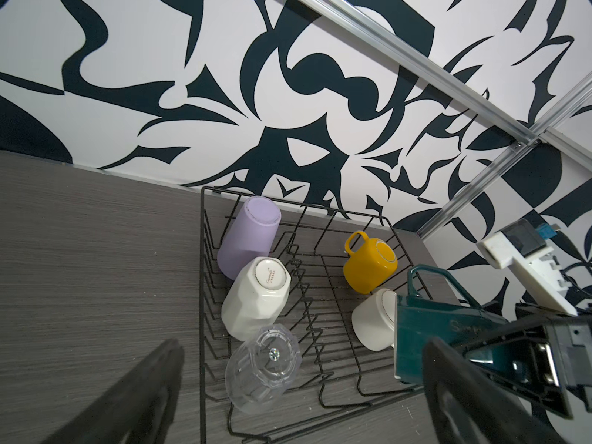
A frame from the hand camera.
### distance camera pixel <208, 177>
about 56.9cm

### Please verify whether the lens is less than 80cm from pixel <492, 40>. (Y/N)
Y

### Pixel <544, 306> or pixel <238, 254>, which one's closer?
pixel <544, 306>

### Measure the straight-line distance from pixel <324, 274> to pixel <492, 40>.
about 57.1cm

### Please report the distance between the lens and pixel <324, 274>.
about 58.4cm

